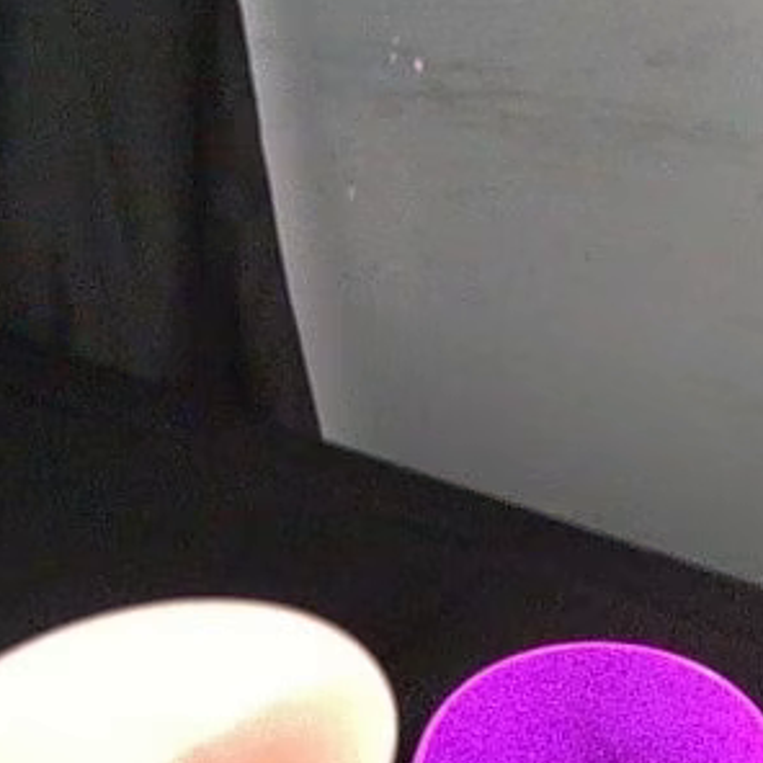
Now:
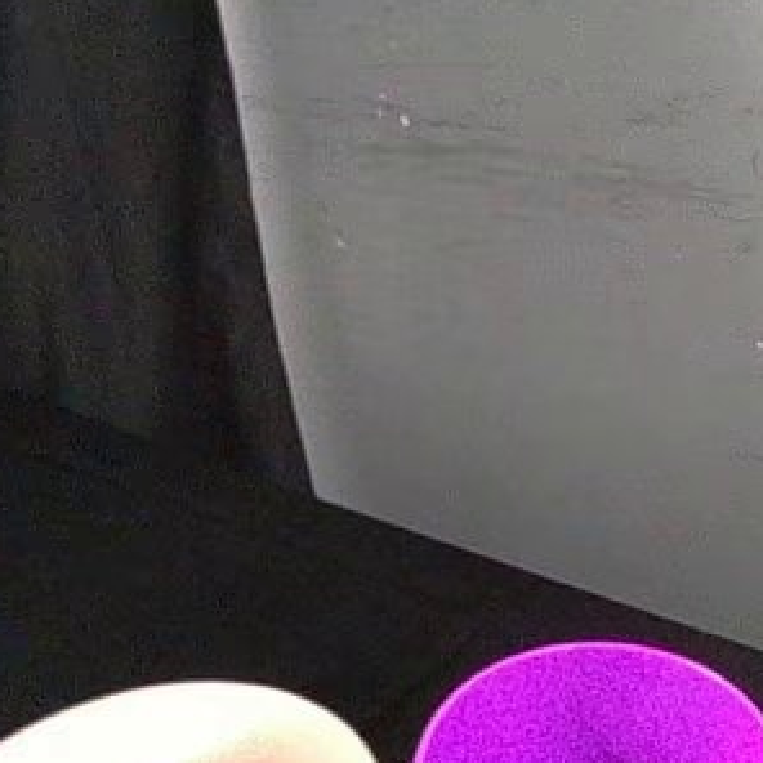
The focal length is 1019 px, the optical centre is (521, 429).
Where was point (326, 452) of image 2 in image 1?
[335, 397]
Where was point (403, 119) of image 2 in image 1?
[417, 64]
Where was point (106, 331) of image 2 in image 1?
[116, 280]
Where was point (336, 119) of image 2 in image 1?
[348, 65]
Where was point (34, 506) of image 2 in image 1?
[42, 446]
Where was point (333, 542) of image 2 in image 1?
[343, 483]
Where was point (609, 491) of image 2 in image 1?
[622, 444]
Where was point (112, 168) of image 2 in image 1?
[121, 113]
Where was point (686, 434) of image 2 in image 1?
[702, 386]
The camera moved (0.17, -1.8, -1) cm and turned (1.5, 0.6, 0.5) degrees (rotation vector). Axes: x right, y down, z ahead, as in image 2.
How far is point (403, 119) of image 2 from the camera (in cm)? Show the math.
In image 1: (417, 64)
Lens distortion: small
With the camera's turn undone = (417, 64) rotated by (-1.5, -0.6, -0.5) degrees = (404, 94)
Shift in y = 94 - 119 = -25 px
Pixels from centre = 94 - 429 = -335 px
Depth = (focal length * move down - pixels from centre * move ahead) / shift = (1019 * (-1.8) - (-335) * (-1)) / (-25) = (-1834.2 - 335) / (-25) = -2169.2 / (-25) = 86.8 cm
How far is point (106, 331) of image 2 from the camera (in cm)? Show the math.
In image 1: (116, 280)
Lens distortion: small
With the camera's turn undone = (116, 280) rotated by (-1.5, -0.6, -0.5) degrees = (104, 310)
Shift in y = 310 - 331 = -21 px
Pixels from centre = 310 - 429 = -119 px
Depth = (focal length * move down - pixels from centre * move ahead) / shift = (1019 * (-1.8) - (-119) * (-1)) / (-21) = (-1834.2 - 119) / (-21) = -1953.2 / (-21) = 93.0 cm
